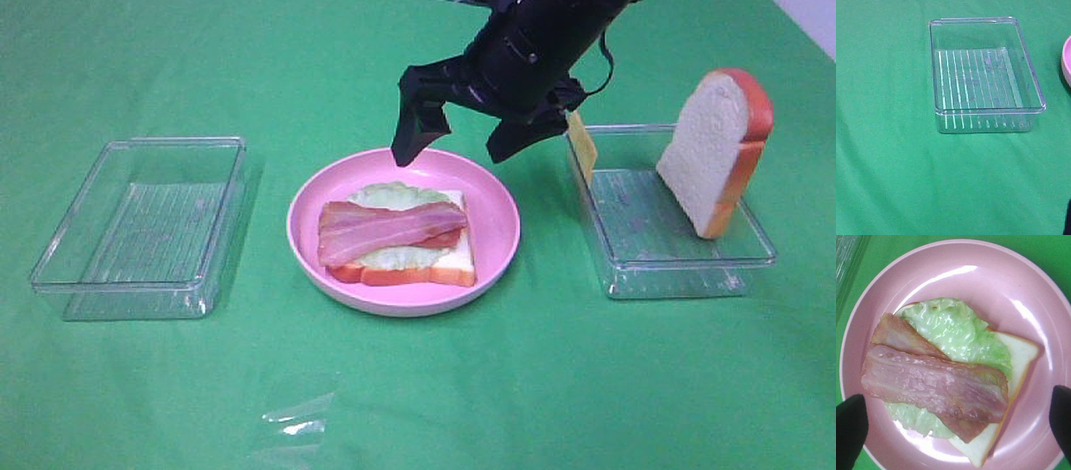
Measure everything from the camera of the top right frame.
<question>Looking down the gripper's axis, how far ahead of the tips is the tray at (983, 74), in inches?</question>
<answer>16.9 inches.</answer>
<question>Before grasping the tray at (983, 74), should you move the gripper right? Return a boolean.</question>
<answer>true</answer>
